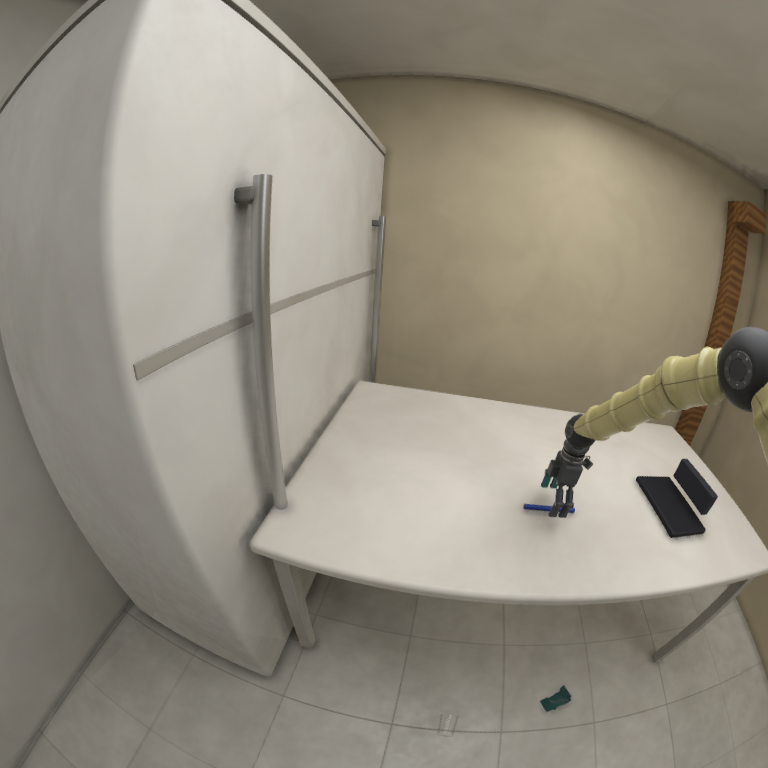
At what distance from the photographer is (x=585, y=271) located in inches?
57.18

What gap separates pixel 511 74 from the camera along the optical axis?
1.033 metres

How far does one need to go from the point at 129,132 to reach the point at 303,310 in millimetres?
669

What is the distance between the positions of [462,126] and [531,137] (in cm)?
35.4

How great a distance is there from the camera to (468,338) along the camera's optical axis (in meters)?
1.736

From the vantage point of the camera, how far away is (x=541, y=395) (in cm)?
177.1

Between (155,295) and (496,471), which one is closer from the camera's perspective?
(155,295)

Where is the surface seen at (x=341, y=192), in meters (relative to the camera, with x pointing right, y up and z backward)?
(-0.143, 0.645, -0.993)

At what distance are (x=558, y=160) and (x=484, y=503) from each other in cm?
162.2

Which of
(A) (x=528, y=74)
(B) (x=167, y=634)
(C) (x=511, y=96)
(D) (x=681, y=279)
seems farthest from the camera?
(D) (x=681, y=279)

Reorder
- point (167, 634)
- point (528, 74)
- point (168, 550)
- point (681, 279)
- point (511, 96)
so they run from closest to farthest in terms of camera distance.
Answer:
point (168, 550), point (167, 634), point (528, 74), point (511, 96), point (681, 279)

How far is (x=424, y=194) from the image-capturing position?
58.34 inches

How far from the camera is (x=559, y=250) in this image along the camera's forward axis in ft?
4.743

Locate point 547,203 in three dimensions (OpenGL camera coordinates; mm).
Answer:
(818, 904, -1364)

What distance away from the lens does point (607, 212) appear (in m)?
1.296

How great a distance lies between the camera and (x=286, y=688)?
825mm

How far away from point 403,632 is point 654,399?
1257mm

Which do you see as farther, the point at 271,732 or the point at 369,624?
the point at 369,624

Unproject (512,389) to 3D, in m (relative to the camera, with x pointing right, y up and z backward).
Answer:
(0.727, -0.031, -1.795)

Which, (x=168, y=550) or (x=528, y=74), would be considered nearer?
(x=168, y=550)

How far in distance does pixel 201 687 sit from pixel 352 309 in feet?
5.473

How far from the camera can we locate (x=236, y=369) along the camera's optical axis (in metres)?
0.620

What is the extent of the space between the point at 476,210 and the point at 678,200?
122.9cm
